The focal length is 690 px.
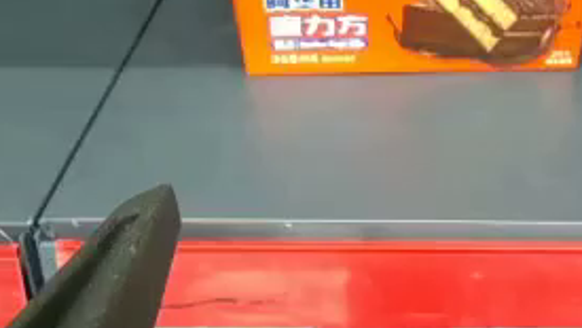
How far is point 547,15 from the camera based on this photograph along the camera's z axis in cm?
34.5

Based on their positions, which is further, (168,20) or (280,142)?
(168,20)

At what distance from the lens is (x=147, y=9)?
446 mm

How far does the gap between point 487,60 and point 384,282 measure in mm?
149

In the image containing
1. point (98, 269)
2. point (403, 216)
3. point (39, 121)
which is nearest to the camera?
point (98, 269)

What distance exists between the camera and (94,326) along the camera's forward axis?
0.305 ft

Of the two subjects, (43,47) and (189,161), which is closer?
(189,161)

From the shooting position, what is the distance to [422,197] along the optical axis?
0.950 feet

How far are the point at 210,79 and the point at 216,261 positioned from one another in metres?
0.125

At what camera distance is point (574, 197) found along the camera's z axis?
280 millimetres

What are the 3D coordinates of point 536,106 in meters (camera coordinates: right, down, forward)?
(0.122, -0.029, 0.336)

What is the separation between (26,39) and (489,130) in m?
0.264

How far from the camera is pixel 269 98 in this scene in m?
0.360

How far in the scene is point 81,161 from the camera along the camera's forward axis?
1.080 feet

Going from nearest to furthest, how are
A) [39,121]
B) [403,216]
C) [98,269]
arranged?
[98,269] → [403,216] → [39,121]

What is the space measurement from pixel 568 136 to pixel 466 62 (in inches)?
2.88

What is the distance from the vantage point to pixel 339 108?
1.142 ft

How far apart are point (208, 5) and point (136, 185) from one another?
0.561 feet

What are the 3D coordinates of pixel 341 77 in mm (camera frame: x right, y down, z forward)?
(29, -45, 370)

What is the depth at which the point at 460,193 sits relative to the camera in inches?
11.37

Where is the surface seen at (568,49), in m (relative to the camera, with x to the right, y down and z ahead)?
(0.146, -0.061, 0.354)

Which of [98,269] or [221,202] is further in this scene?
[221,202]

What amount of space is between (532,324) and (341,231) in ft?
0.283
